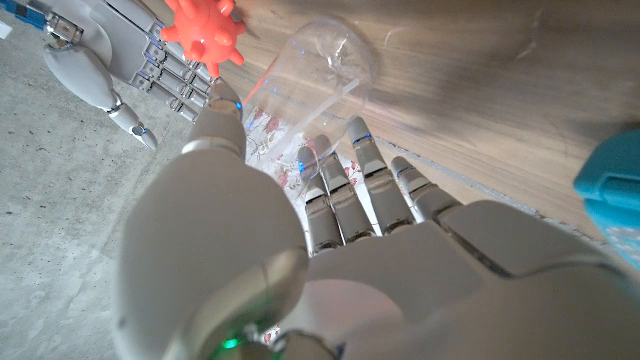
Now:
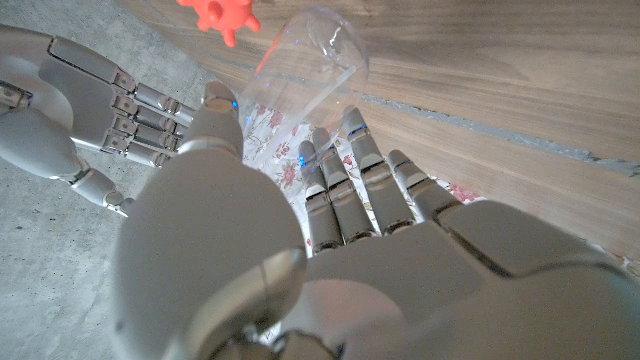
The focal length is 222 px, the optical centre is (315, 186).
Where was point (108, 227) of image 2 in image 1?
[98, 217]
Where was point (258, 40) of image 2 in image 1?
[250, 60]
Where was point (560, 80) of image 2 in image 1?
[502, 153]
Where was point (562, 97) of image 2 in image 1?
[506, 166]
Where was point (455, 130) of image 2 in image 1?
[427, 168]
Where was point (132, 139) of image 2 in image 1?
moved
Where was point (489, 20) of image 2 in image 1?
[438, 98]
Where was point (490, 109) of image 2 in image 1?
[452, 160]
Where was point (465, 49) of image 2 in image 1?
[423, 113]
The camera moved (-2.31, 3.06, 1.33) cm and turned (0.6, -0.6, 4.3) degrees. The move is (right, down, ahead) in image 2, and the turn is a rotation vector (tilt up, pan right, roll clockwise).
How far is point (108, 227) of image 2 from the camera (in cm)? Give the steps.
Match in image 1: (98, 217)
Lens distortion: small
With the camera's turn undone = (98, 217) rotated by (-0.6, 0.6, -4.3) degrees = (105, 235)
Parallax in y = 235 − 227 = 8 px, too small to triangulate
Estimated depth ≈ 71.6 cm
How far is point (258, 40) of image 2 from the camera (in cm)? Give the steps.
Match in image 1: (250, 60)
Lens distortion: small, but non-square pixels can throw off triangulation
Estimated depth ≈ 30.6 cm
